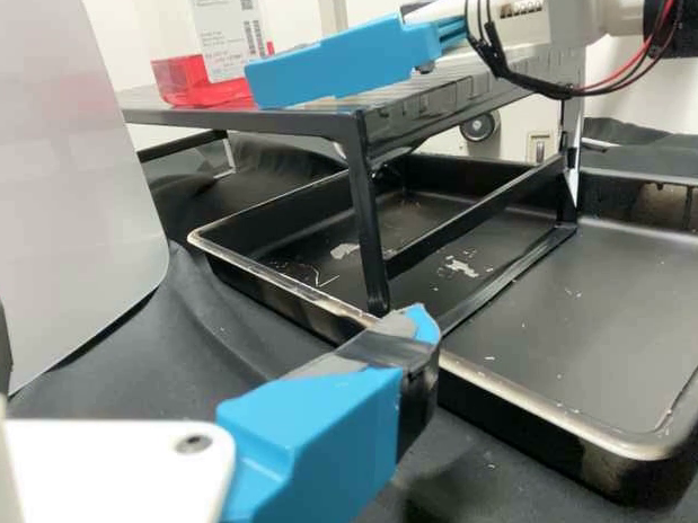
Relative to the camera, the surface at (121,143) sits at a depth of 36.7 cm.
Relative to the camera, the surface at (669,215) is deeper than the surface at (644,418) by 13.8 cm.
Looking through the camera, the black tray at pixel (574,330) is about 29.4 cm away.
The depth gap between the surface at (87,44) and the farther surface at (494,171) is 11.8 cm.
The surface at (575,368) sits 26.7 cm from the camera.
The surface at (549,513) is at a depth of 19.5 cm.
